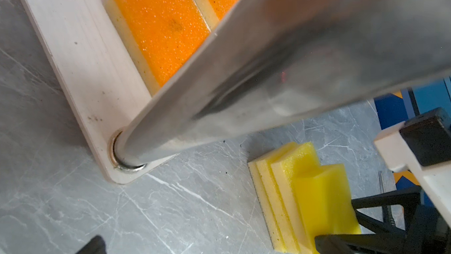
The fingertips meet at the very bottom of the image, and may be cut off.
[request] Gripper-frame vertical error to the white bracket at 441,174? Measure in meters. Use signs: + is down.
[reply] 0.021
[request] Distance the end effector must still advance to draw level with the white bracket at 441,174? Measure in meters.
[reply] 0.071
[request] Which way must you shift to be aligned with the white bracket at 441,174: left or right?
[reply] right
